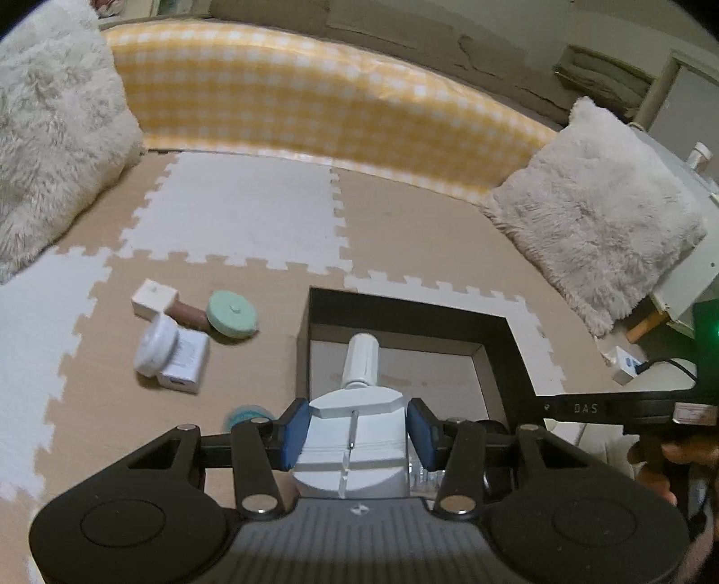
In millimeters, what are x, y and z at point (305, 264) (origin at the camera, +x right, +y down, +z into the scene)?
(-61, -74, 385)

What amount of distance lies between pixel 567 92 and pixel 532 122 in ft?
5.91

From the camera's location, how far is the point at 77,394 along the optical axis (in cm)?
20.9

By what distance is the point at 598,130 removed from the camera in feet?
1.40

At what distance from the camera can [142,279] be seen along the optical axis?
0.30m

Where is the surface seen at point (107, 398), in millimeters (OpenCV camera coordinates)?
(-211, 59, 219)

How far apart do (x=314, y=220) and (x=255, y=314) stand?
20.1 cm

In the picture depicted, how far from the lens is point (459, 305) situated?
0.42 metres

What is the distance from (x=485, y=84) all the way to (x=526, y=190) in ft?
4.22

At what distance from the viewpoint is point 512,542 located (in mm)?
46

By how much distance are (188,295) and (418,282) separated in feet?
0.91

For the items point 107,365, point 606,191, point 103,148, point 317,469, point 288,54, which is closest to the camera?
point 317,469

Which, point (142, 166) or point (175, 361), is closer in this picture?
point (175, 361)

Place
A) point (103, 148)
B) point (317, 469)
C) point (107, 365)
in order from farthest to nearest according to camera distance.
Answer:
point (103, 148) > point (107, 365) > point (317, 469)

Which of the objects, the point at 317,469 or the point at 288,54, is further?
the point at 288,54

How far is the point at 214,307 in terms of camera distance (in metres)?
0.28

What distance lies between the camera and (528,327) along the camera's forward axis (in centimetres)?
44.0

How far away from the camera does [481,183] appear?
625 mm

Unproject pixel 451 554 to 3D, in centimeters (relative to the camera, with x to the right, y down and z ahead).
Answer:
(1.6, 3.9, 4.7)

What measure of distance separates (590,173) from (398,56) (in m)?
1.25

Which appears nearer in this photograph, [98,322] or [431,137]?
[98,322]

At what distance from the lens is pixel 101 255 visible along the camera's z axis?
0.30 m

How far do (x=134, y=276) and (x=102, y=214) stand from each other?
15.1 centimetres
